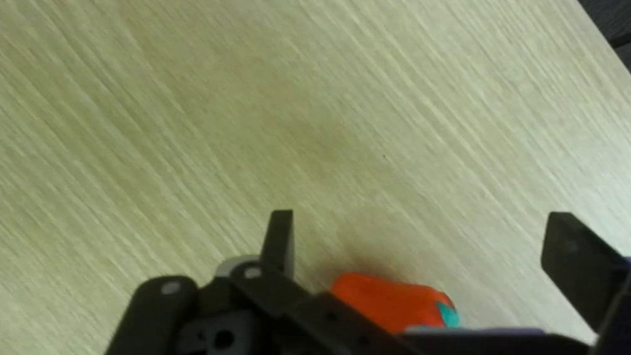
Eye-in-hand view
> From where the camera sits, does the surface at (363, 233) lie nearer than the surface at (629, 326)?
no
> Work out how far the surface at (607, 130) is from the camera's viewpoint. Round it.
8in
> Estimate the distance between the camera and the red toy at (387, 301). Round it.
7in
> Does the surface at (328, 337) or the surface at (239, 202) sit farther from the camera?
the surface at (239, 202)
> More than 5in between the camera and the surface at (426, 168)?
yes
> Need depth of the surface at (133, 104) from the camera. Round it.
8in
